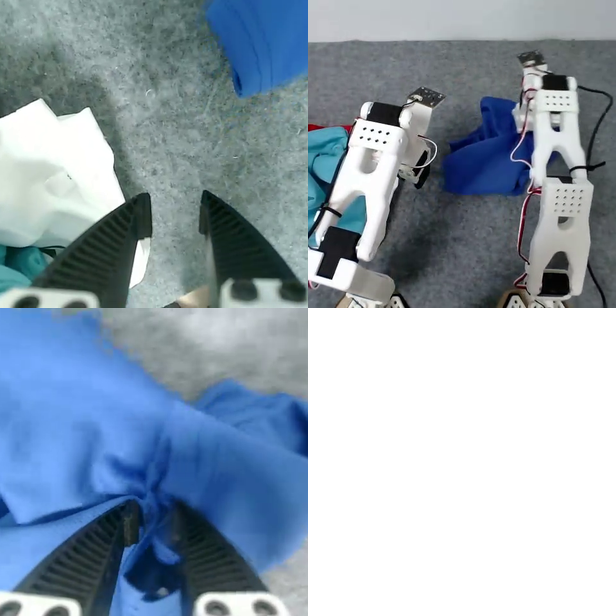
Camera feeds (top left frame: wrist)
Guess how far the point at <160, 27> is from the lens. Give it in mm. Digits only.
164
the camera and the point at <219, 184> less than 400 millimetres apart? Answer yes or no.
yes
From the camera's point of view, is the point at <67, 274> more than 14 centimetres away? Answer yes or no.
no
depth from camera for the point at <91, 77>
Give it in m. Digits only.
0.177
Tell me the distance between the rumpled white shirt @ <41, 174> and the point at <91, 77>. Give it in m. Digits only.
0.064
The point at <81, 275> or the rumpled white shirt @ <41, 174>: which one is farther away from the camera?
rumpled white shirt @ <41, 174>
